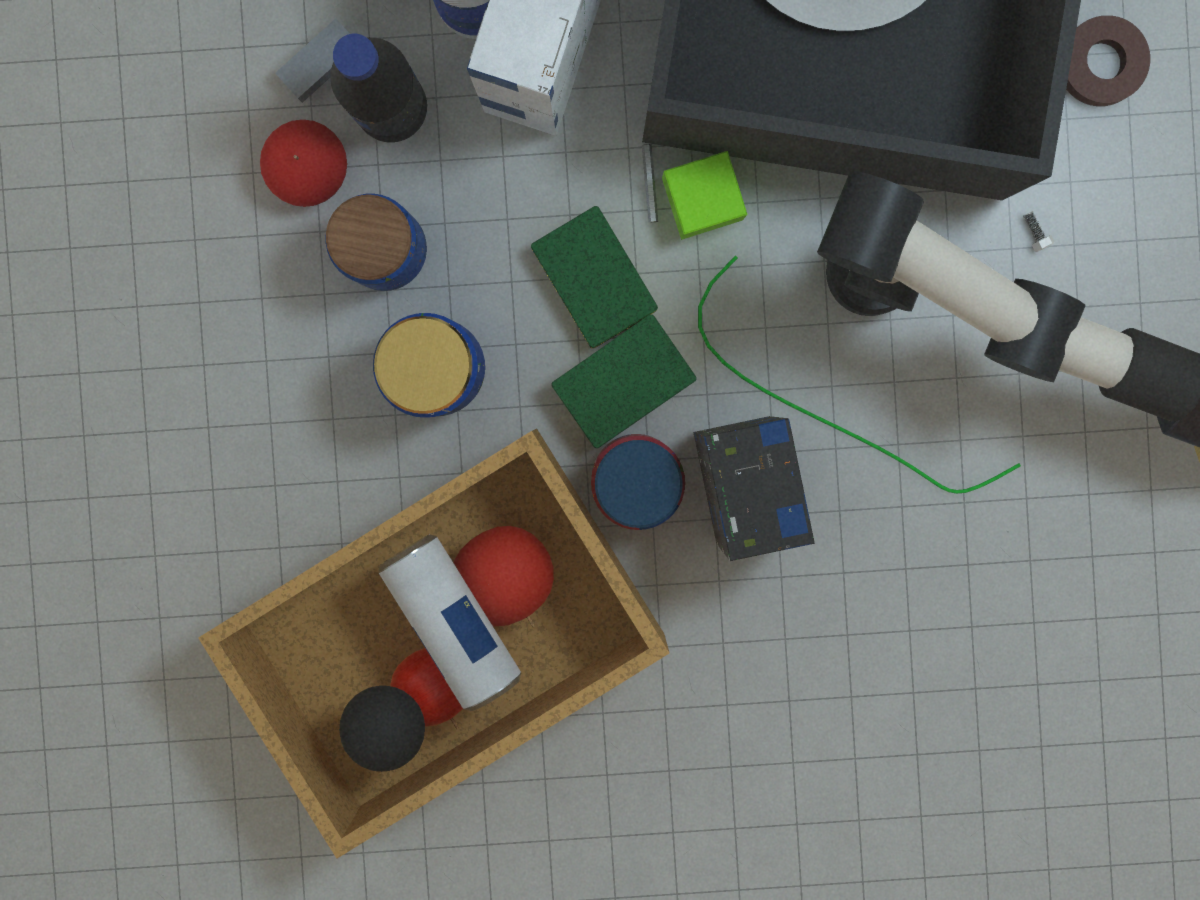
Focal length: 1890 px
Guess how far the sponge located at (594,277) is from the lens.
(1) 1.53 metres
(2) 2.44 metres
1
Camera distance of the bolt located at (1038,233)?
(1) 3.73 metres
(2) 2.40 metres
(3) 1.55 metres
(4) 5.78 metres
3
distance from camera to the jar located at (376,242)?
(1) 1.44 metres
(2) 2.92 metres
1
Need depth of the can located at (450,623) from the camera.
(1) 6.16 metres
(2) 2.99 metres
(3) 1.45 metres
3
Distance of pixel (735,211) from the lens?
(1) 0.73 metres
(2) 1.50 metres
2
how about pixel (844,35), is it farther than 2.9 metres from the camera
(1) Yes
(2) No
2
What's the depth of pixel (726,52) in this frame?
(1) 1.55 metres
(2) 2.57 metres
1
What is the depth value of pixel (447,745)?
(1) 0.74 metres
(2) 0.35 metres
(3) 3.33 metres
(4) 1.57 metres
4
